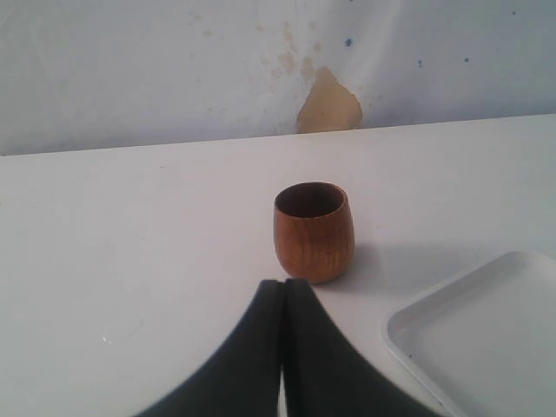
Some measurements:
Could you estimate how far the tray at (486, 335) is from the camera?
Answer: roughly 32.2 centimeters
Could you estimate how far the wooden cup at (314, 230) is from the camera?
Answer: roughly 35.9 centimeters
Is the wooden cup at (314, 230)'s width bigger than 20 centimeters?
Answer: nope
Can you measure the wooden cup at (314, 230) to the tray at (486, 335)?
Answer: roughly 15.0 centimeters
